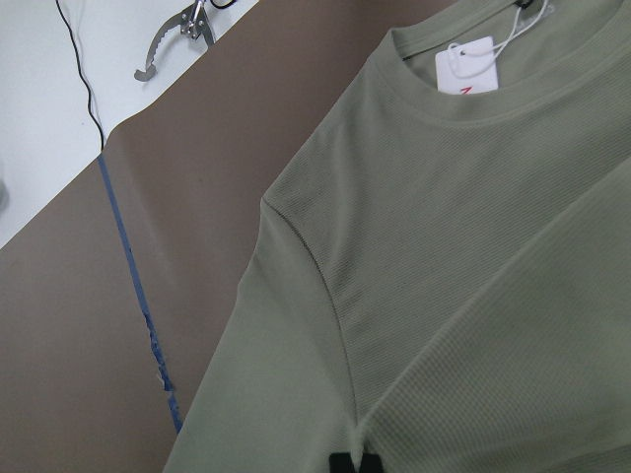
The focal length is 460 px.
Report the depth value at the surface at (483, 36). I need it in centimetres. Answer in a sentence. The distance between the lens and the surface at (483, 36) is 31.8 centimetres.
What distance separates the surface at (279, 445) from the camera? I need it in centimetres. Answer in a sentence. The surface at (279, 445) has a depth from the camera of 36.7 centimetres.
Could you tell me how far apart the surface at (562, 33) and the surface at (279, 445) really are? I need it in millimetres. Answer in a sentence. As the crow flies, the surface at (562, 33) to the surface at (279, 445) is 362 millimetres.
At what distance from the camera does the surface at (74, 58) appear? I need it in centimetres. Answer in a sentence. Seen from the camera, the surface at (74, 58) lies at a depth of 75.9 centimetres.
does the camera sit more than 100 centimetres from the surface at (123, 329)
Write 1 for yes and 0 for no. 0
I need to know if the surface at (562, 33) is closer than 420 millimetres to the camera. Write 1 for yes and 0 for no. 1
